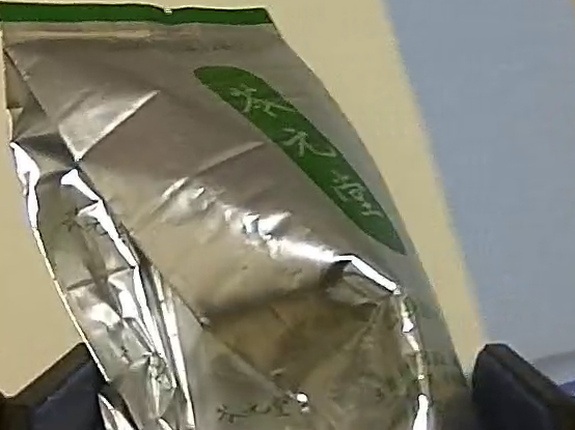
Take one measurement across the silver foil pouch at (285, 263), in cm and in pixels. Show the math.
True span ≈ 6.3 cm
Edges: (81, 331), (401, 225)
Span in the image = sqrt((401 - 81)^2 + (331 - 225)^2) = 337 px
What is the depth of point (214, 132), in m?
0.150
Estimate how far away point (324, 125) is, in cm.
16.2
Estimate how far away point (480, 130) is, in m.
0.213
